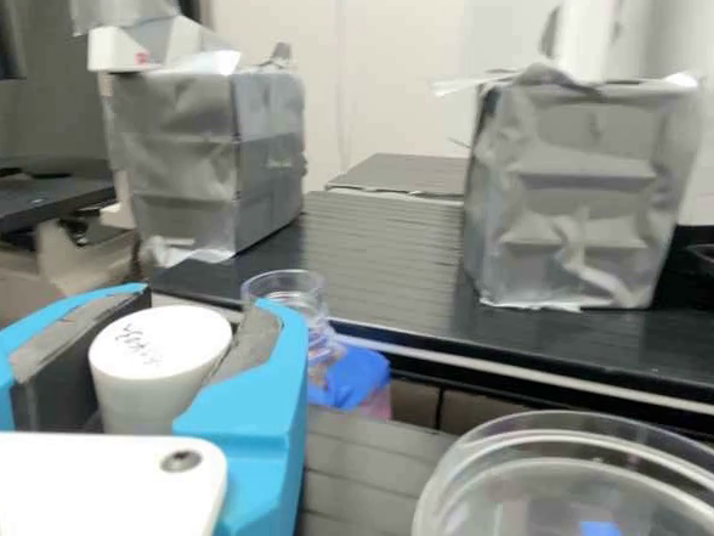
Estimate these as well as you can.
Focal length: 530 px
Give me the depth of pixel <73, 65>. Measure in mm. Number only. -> 988
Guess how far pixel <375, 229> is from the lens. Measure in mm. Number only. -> 413
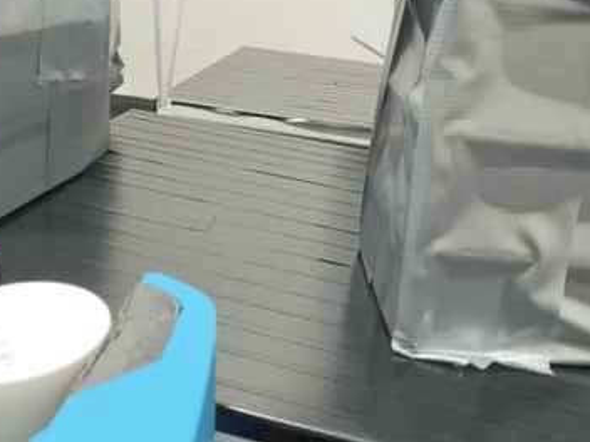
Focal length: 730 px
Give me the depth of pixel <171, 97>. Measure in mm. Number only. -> 501
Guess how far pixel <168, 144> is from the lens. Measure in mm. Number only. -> 398
